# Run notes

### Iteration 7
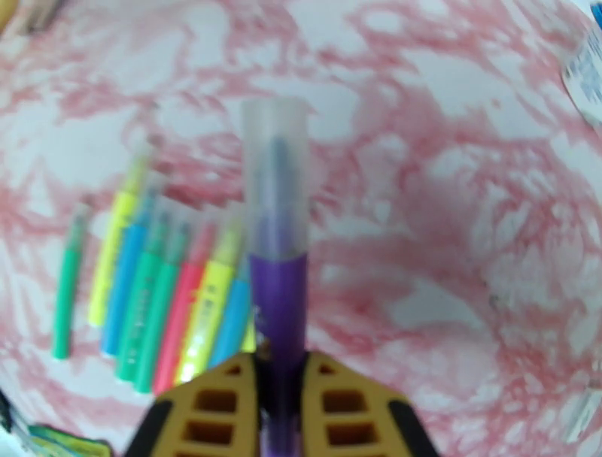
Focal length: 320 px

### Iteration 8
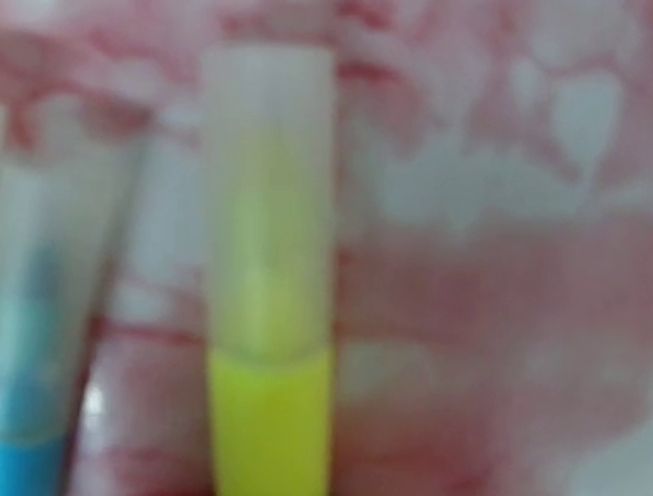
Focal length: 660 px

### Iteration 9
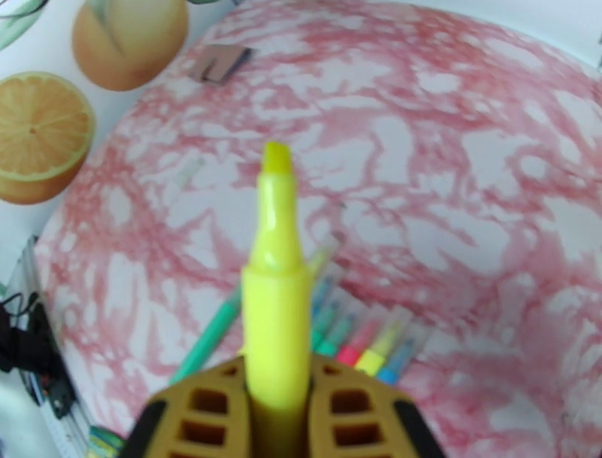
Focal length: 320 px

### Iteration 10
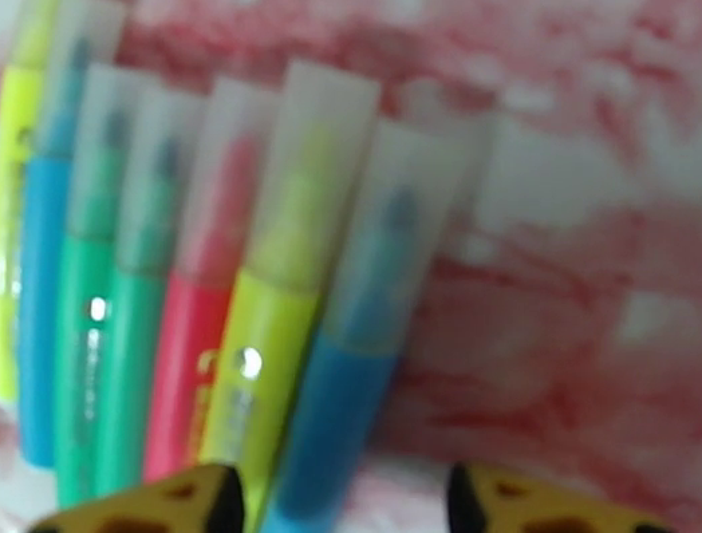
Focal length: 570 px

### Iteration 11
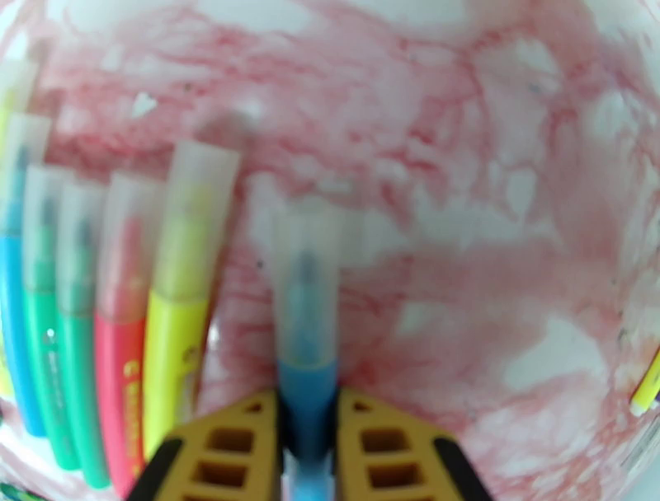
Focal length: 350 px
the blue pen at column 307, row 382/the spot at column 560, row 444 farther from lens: The spot at column 560, row 444
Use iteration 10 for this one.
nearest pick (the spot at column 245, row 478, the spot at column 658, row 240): The spot at column 658, row 240
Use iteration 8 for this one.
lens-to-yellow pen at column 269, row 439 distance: 7.7 cm
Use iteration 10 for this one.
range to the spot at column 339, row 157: 9.0 cm
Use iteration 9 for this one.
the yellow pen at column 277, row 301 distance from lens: 6.3 cm
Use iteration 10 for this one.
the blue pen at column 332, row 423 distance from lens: 9.5 cm
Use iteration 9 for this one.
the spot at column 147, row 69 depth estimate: 56.1 cm
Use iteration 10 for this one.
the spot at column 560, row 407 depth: 9.2 cm
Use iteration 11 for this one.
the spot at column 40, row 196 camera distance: 7.2 cm
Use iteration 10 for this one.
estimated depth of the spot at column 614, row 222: 8.2 cm
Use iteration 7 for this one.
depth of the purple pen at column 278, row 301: 7.3 cm
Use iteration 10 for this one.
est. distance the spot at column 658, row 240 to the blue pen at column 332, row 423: 6.3 cm
